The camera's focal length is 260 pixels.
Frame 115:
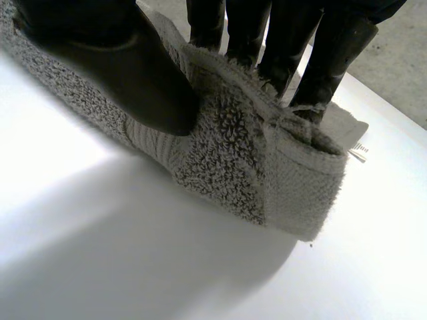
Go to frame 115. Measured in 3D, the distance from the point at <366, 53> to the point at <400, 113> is 0.163 m.
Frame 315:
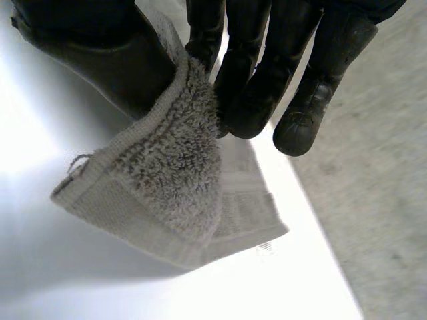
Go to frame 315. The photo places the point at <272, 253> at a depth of 0.397 m.
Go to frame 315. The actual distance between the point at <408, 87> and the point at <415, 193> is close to 0.196 m.
